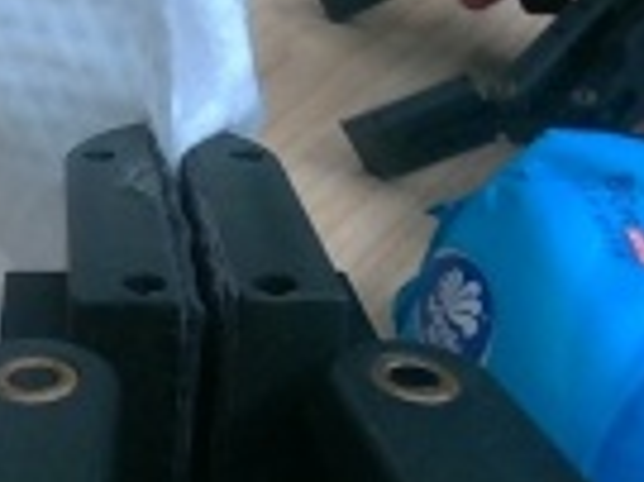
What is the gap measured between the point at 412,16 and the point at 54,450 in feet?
1.183

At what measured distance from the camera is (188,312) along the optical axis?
0.080 metres

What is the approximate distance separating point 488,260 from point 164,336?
17.5 cm

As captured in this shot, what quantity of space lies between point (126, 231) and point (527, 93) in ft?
0.766

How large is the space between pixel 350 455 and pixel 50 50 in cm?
5.6

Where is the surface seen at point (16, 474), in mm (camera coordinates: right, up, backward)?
(-18, -14, -60)

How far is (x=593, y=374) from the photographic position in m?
0.220

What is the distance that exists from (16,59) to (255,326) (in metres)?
0.046

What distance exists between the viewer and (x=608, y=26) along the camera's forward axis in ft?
1.023

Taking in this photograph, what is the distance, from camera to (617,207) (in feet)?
0.811

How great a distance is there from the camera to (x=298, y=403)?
0.267ft

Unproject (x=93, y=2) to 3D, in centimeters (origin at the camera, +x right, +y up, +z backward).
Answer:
(-2.3, 2.4, -10.3)

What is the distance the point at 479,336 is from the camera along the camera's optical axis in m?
0.241

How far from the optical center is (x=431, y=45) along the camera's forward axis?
1.301 feet

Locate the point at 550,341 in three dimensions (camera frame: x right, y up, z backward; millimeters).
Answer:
(44, -20, -228)

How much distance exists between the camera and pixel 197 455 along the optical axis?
0.085m

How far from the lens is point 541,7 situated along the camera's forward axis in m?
0.375
